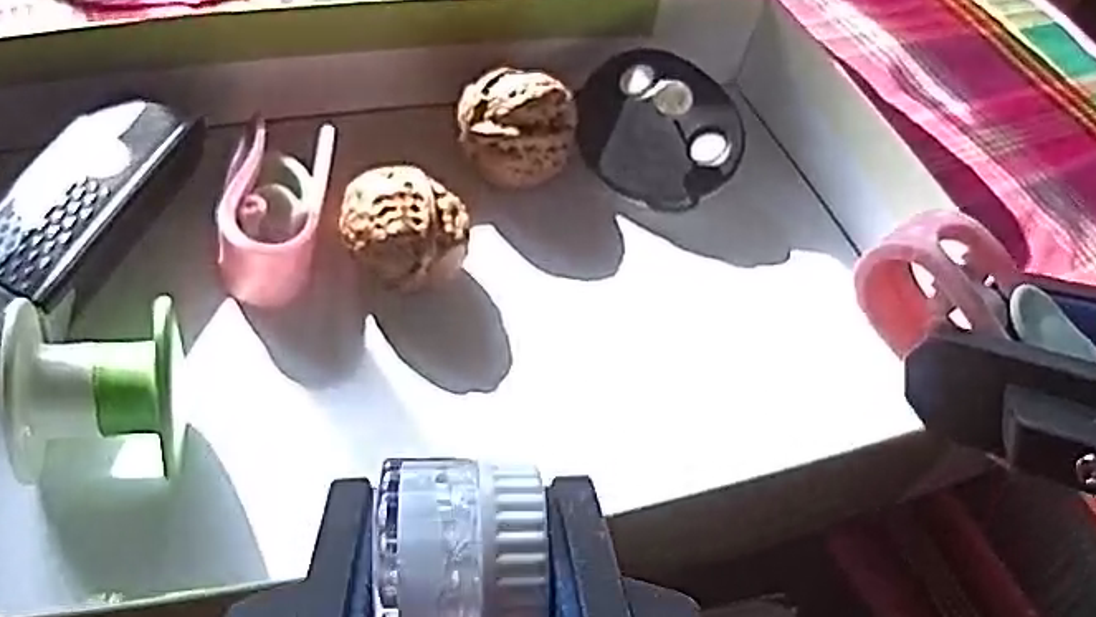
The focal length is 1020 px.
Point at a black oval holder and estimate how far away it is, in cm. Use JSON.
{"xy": [663, 133], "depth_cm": 25.5}
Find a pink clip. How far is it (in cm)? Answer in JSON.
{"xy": [268, 207], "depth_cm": 22.1}
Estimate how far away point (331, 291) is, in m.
0.22
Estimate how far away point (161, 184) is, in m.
0.22
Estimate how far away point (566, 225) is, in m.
0.25
